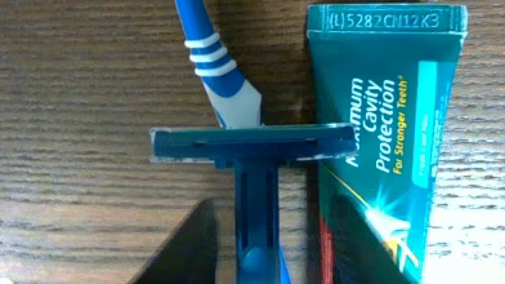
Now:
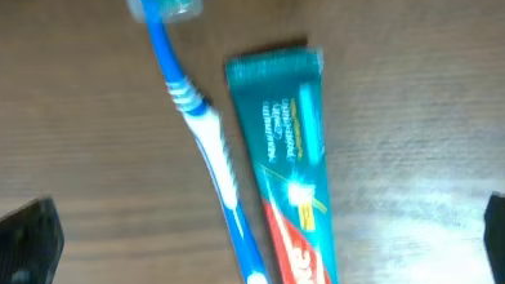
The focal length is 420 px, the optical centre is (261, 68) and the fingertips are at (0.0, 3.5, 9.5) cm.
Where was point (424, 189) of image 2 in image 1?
out of view
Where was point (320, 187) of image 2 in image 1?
[416, 229]
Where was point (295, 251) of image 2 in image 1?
out of view
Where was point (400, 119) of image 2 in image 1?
out of view
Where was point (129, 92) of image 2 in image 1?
[132, 49]
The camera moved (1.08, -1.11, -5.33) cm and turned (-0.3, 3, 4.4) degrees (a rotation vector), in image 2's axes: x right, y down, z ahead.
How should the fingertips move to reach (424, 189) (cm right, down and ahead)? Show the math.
Same point in image 1: out of view, so can't triangulate
Estimated depth ≈ 16.2 cm
Right of the camera = (x - centre x) · depth / focal length = (424 - 261) · 16.2 / 420 = 6.3 cm
Down from the camera = (y - centre y) · depth / focal length = (189 - 68) · 16.2 / 420 = 4.7 cm
Offset = (right, down, depth) - fingertips = (6.3, 4.7, 16.2) - (0.0, 3.5, 9.5) = (6.3, 1.2, 6.7) cm
Between the fingers? no
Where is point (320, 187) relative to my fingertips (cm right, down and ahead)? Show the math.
Same point in image 1: (416, 229)
Lens distortion: small
Corrected for the turn = (416, 229) rotated by (0.3, -3, -4.4) degrees = (403, 212)
Shift in x = 403 - 320 = 83 px
Pixels from centre = 403 - 261 = 142 px
Depth = (focal length · move right - pixels from centre · move ahead) / shift = (420 · 1.08 - 142 · (-5.33)) / 83 = (453.6 - (-756.86)) / 83 = 1210.46 / 83 = 14.6 cm
Right of the camera = (x - centre x) · depth / focal length = (320 - 261) · 14.6 / 420 = 2.1 cm
Down from the camera = (y - centre y) · depth / focal length = (187 - 68) · 14.6 / 420 = 4.1 cm
Offset = (right, down, depth) - fingertips = (2.1, 4.1, 14.6) - (0.0, 3.5, 9.5) = (2.1, 0.6, 5.1) cm
Between the fingers? no
